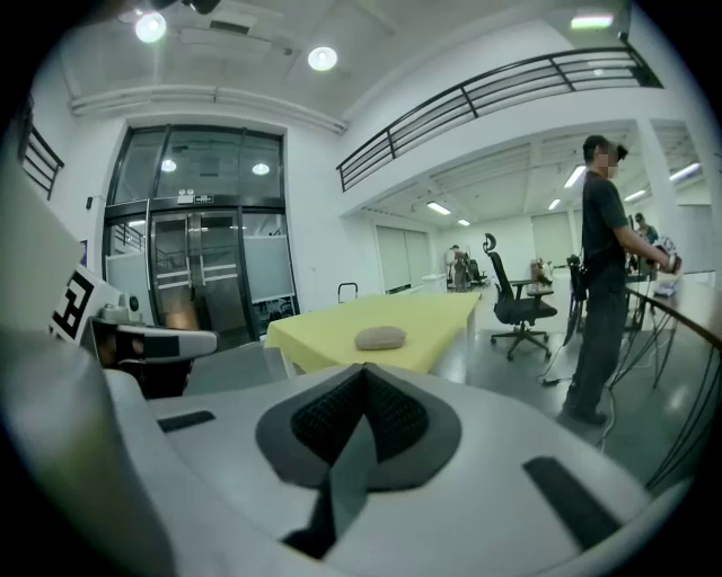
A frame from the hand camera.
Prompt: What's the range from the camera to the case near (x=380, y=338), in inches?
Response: I'd say 20.4 in.

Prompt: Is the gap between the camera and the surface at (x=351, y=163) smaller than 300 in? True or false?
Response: True

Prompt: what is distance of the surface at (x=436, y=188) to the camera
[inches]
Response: I'd say 123.0 in.

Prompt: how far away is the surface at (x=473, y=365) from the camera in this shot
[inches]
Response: About 43.8 in.

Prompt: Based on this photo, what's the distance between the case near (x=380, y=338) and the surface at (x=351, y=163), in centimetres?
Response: Around 420.4 cm, point to point.

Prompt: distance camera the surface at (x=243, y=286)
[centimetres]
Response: Maybe 277.3 cm.

